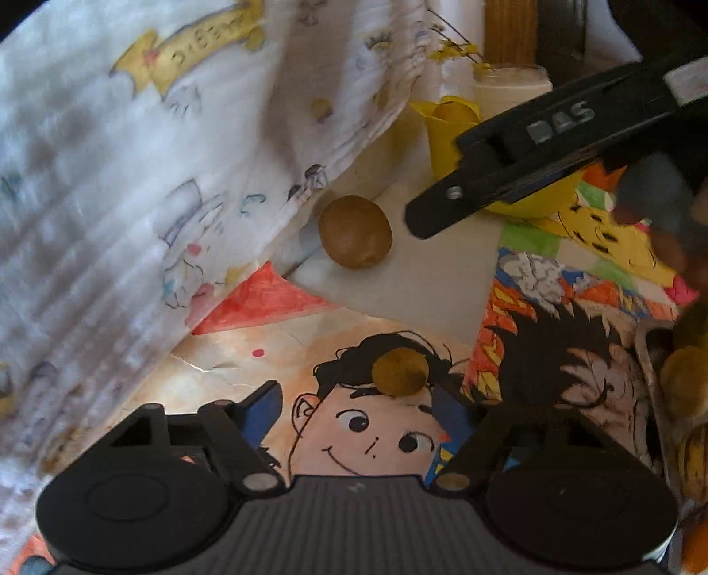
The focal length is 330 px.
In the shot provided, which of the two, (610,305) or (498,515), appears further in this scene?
(610,305)

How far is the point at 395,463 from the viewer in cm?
14.4

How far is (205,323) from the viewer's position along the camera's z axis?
19.3 centimetres

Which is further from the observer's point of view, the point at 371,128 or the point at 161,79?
the point at 371,128

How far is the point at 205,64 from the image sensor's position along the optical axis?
8.1 cm

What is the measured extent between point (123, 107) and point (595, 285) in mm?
325

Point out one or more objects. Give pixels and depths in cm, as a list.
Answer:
- small brown round fruit [400,370]: 16.4 cm

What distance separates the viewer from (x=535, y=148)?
8.0 centimetres

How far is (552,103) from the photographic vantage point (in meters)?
0.070

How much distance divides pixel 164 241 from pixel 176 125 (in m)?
0.042

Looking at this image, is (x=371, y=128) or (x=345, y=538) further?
(x=371, y=128)

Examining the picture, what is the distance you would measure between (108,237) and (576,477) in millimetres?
140

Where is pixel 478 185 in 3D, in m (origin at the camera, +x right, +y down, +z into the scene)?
(0.041, -0.041, 0.100)

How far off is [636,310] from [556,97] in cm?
23.8

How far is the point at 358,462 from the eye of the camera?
14.5 centimetres

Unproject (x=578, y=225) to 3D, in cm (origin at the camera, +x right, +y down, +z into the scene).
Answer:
(25.9, -9.5, 31.2)

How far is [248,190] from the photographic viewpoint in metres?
0.146

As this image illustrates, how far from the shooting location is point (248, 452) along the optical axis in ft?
0.229
